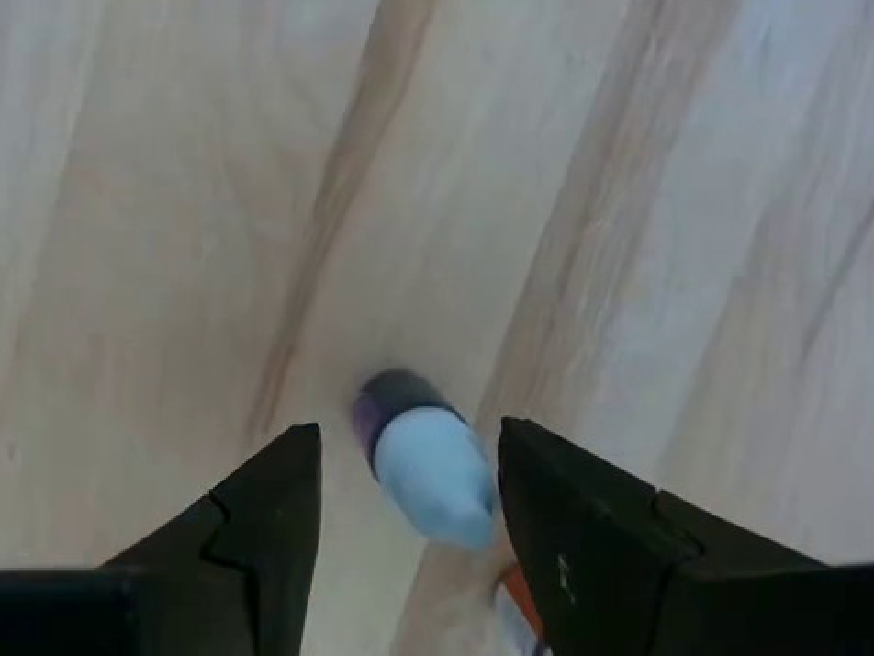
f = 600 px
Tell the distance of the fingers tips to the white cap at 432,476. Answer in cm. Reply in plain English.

The separation between the fingertips and the white cap at 432,476 measures 1.7 centimetres.

